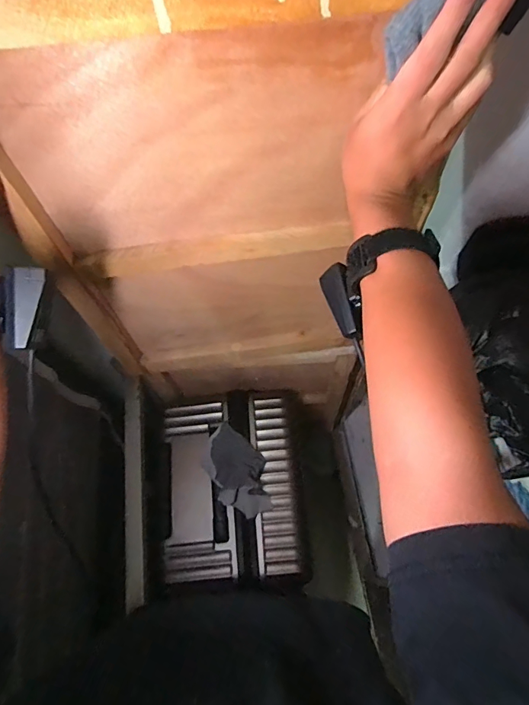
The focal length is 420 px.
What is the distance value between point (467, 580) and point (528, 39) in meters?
0.481

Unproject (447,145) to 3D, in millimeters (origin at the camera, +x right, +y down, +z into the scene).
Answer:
(147, -168, 343)

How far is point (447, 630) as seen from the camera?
204 mm

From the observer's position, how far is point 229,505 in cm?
78.5

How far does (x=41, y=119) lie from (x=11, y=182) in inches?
2.63

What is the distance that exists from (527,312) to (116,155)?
0.529 metres

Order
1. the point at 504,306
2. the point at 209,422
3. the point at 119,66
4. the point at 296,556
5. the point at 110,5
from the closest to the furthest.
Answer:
the point at 110,5 < the point at 119,66 < the point at 504,306 < the point at 296,556 < the point at 209,422

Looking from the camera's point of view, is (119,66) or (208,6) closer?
(208,6)

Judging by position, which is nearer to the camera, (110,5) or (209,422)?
(110,5)

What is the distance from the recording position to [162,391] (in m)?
0.898

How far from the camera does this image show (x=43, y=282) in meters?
0.346

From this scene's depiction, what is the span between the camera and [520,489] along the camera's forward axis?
0.554 m

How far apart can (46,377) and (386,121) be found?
0.598 meters

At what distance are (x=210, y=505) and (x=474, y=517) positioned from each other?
2.102ft

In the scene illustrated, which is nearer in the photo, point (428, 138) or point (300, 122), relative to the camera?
point (428, 138)

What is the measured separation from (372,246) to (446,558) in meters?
0.221

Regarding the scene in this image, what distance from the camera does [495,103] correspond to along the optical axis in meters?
0.459

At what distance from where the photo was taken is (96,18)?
0.270 metres

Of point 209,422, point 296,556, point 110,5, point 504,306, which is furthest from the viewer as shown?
point 209,422

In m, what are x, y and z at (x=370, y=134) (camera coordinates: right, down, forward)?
(0.083, -0.171, 0.332)

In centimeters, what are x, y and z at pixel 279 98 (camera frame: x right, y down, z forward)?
(1.2, -21.1, 35.2)

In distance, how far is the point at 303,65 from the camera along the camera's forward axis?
33.1 cm

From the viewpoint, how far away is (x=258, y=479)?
2.631 ft
